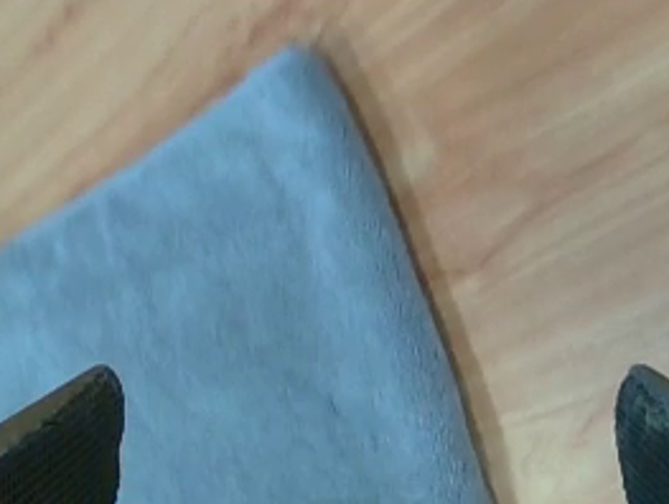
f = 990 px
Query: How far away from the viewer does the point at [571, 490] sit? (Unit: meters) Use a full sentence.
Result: The camera is separated from the point at [571, 490] by 0.340 m.
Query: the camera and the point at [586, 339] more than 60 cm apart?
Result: no
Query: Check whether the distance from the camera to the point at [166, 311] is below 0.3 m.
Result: no
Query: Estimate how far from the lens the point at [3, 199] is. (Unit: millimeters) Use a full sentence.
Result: From where the picture was taken, the point at [3, 199] is about 496 mm away.
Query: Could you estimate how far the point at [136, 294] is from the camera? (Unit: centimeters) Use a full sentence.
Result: The z-distance from the camera to the point at [136, 294] is 42.7 cm.
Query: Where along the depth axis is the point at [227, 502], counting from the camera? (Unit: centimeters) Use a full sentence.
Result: The point at [227, 502] sits 40.4 cm from the camera.
